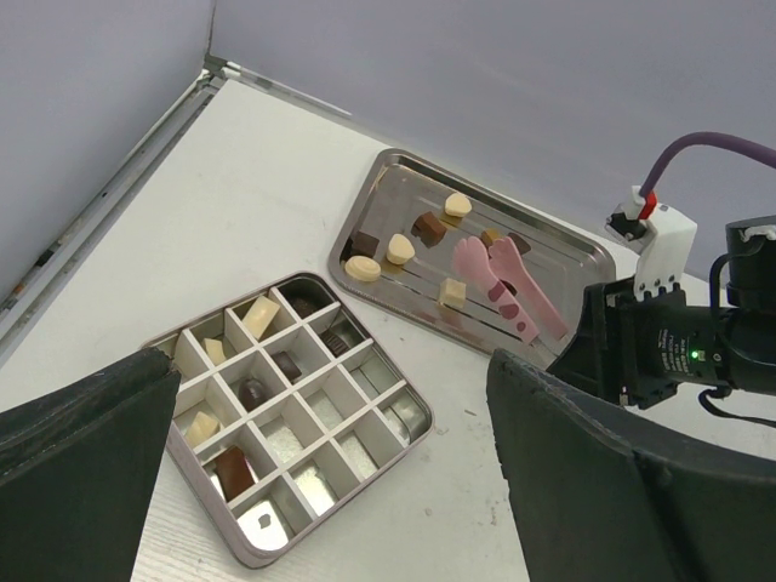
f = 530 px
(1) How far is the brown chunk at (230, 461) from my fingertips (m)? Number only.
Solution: 0.267
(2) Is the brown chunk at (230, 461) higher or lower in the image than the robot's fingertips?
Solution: Lower.
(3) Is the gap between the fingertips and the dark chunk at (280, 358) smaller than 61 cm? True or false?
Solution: True.
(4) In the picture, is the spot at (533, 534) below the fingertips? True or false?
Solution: True.
